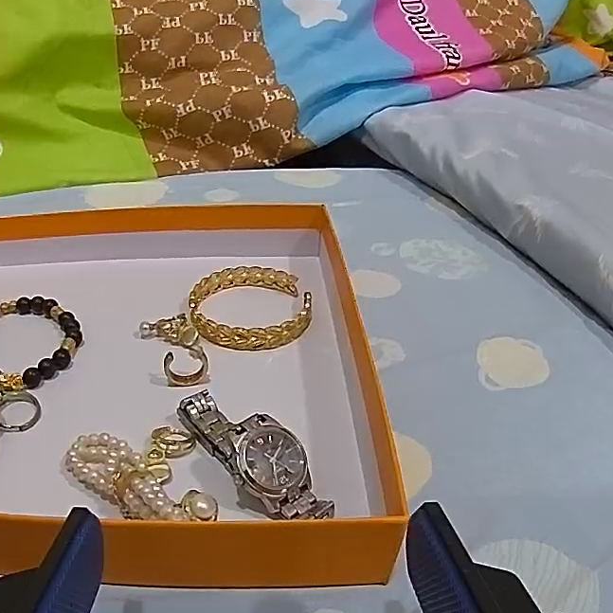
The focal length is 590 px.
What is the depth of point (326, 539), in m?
0.147
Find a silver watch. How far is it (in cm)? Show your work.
Position in the image: (262, 452)
Opposite edges: (234, 480), (287, 428)
Apparent span = √((287 − 234)² + (480 − 428)²) = 74 px
True span ≈ 2.4 cm
Distance from the camera = focal length × true span ÷ apparent span = 590 × 2.4 ÷ 74 = 19.1 cm
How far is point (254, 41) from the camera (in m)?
0.499
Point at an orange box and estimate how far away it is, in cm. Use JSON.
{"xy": [120, 267], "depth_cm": 31.4}
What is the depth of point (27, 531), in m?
0.144
